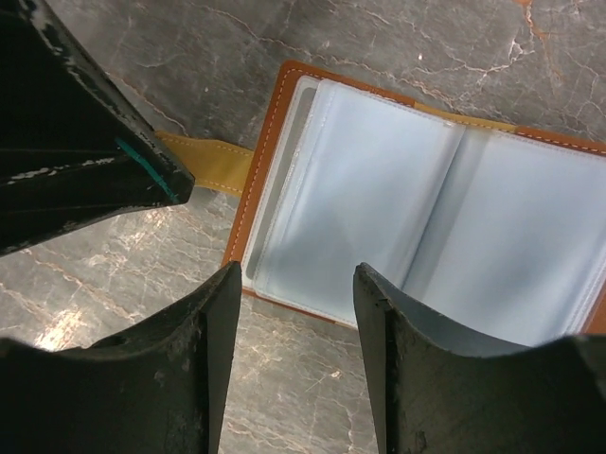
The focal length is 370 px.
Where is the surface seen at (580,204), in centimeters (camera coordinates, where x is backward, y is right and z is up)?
(-12.9, 9.8, 0.8)

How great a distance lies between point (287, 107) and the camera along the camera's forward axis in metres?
0.15

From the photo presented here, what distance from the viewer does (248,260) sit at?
0.535 feet

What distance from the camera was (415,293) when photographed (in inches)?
6.14

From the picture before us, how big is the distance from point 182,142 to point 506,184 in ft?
0.43

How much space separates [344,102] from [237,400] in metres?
0.15

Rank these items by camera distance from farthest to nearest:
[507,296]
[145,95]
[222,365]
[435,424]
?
[145,95] > [507,296] > [222,365] > [435,424]

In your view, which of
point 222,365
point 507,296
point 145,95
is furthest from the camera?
point 145,95

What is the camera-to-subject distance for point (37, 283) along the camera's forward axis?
0.18 m

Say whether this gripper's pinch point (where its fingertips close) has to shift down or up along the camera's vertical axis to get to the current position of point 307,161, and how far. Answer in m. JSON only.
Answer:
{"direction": "up", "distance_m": 0.045}

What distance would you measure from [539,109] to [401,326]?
0.13 metres

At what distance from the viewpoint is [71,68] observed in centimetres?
8.6

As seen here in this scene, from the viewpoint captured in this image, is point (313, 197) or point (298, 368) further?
point (298, 368)

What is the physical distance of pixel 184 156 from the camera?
0.526ft

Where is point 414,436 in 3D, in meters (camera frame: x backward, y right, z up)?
(-0.077, 0.024, -0.043)

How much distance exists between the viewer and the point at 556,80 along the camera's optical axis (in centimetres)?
15.4

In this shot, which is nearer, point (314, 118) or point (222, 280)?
point (222, 280)

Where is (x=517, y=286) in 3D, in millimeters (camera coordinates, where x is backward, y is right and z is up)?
(-138, 81, -22)

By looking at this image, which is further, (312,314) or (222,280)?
(312,314)

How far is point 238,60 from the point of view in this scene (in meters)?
0.16

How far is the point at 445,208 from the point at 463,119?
3.7 cm

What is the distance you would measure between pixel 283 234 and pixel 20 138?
0.09 m

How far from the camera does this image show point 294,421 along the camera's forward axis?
0.602 feet

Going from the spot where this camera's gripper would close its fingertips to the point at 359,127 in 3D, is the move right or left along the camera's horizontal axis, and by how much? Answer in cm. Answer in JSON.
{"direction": "right", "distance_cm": 2.5}

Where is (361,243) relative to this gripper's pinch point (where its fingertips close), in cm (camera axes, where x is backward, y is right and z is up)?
(-0.6, 2.7, 1.1)

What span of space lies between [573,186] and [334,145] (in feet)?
0.29

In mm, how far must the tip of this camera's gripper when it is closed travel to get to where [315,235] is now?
18
